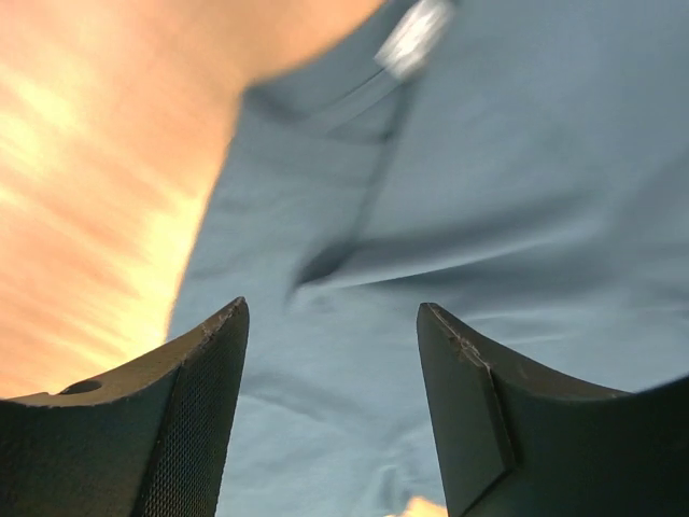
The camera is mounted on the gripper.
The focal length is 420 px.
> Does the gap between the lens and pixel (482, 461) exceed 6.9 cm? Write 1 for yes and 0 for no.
1
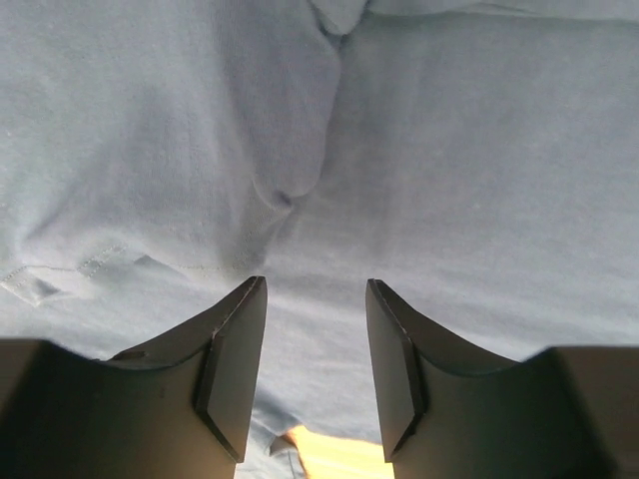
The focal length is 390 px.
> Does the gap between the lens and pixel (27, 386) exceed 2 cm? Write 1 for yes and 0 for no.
1
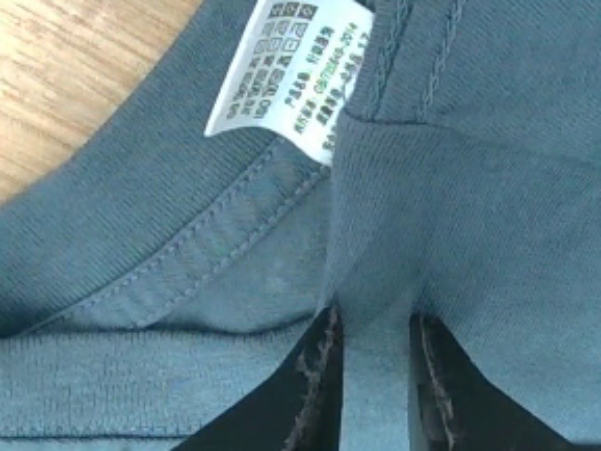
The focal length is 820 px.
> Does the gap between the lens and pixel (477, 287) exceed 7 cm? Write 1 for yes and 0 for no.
1
